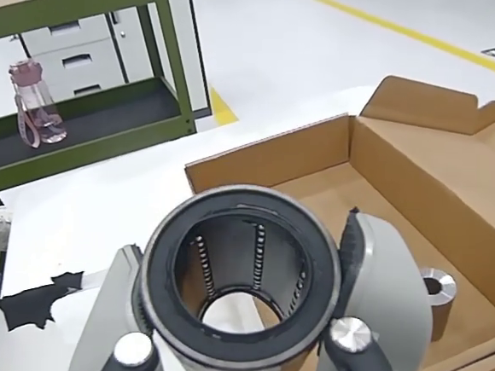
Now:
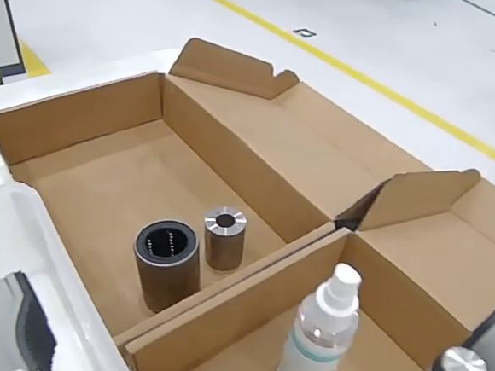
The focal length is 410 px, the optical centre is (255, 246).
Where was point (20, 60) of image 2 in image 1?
[208, 104]
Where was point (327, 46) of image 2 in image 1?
out of view
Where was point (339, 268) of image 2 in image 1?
out of view
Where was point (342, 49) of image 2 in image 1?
out of view
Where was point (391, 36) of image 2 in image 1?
out of view
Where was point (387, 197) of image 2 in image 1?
out of view
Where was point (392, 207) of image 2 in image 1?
out of view
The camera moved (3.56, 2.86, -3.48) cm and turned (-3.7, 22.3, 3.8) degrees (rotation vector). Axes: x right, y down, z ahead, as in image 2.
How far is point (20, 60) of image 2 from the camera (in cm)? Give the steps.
Same point in image 1: (208, 104)
Lens distortion: too large to triangulate
Depth ~ 179.8 cm
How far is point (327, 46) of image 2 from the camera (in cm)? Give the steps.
Same point in image 1: out of view, so can't triangulate
Depth ~ 240.1 cm
